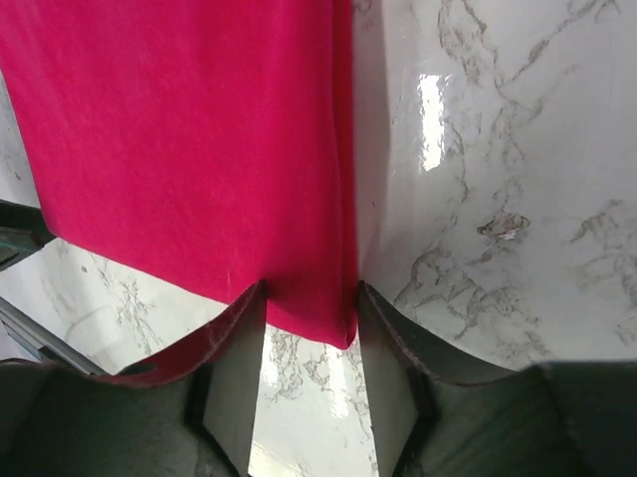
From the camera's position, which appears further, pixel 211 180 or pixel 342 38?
pixel 211 180

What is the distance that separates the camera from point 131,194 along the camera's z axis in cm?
19.7

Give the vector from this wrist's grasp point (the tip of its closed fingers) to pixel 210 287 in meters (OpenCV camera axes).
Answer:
(-0.050, 0.003, 0.040)

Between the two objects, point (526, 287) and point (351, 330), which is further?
point (351, 330)

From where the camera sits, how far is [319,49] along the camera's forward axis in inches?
4.28

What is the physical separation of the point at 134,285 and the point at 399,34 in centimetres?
25.1

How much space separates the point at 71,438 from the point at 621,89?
0.114 m

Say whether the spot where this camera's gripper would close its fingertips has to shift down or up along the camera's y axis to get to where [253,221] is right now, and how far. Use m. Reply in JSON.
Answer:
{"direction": "up", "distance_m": 0.028}

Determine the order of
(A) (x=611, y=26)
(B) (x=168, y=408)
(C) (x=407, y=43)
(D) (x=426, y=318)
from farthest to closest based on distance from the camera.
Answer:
(D) (x=426, y=318) > (C) (x=407, y=43) > (A) (x=611, y=26) > (B) (x=168, y=408)

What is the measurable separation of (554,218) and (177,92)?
137 mm

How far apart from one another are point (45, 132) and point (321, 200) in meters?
0.197

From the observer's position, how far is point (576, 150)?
9.3 centimetres

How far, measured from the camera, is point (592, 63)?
3.37 inches

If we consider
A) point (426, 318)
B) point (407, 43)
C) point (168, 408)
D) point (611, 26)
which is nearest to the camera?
point (168, 408)

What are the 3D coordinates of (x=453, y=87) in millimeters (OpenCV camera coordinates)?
(37, -41, 104)

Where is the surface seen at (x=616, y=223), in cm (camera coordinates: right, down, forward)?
(7.3, -0.4, 9.4)

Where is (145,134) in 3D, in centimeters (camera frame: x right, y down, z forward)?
(-7.6, -4.7, 17.3)

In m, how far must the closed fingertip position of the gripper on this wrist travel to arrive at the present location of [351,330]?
0.021

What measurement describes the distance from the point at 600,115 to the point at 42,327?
0.649 meters

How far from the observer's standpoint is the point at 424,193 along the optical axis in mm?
121

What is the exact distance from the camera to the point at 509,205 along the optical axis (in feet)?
0.353

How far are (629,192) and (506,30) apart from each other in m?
0.048

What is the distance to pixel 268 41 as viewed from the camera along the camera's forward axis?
11.6 centimetres

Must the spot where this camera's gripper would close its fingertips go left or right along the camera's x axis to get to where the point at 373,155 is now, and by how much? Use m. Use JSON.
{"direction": "right", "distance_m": 0.020}

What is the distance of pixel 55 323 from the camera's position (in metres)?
0.469

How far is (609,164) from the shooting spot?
9.1 cm

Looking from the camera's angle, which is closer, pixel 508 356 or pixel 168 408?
pixel 168 408
